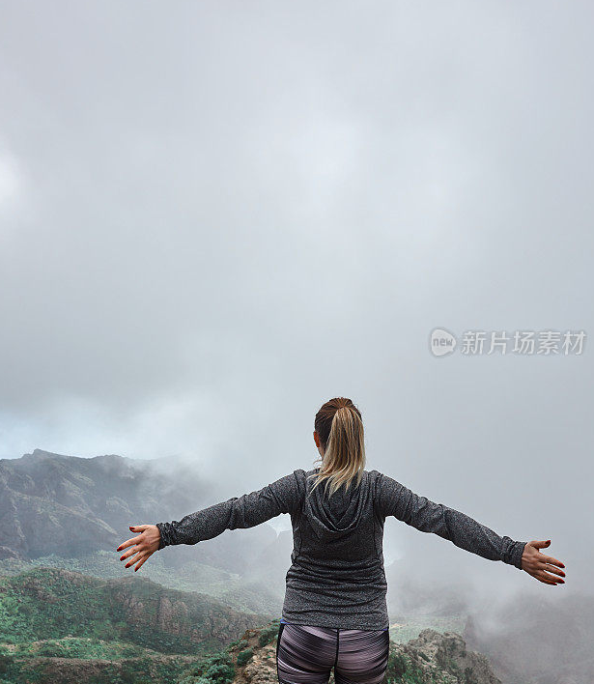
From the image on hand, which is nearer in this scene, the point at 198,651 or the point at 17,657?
the point at 17,657

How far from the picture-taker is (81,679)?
20566 millimetres

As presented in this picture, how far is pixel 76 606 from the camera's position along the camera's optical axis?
43214 millimetres

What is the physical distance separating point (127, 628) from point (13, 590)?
12.8 m

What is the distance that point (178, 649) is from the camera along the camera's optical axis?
1554 inches

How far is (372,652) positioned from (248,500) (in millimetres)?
1662

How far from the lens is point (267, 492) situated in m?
4.01

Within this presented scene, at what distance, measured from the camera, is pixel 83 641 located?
29.6m

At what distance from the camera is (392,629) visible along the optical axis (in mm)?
32871

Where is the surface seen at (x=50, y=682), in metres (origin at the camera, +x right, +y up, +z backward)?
(-12.16, -17.13, -20.58)

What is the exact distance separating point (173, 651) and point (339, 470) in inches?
1792

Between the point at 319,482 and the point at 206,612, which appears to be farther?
the point at 206,612

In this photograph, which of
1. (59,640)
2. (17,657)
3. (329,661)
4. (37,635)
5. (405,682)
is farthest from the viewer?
(37,635)

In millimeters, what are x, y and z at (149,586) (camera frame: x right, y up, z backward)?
(-17173, -29182, -48883)

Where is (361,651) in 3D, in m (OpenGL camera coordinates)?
(0.55, -2.72, -3.66)

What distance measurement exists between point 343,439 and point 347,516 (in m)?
0.66

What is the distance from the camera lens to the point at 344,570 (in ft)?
12.5

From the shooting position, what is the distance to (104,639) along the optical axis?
3723cm

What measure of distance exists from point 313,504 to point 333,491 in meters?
0.26

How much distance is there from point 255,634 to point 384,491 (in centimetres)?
1107

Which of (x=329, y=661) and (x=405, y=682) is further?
(x=405, y=682)

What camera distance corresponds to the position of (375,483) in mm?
3905

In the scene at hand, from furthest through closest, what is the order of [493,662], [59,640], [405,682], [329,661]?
[493,662] > [59,640] > [405,682] > [329,661]
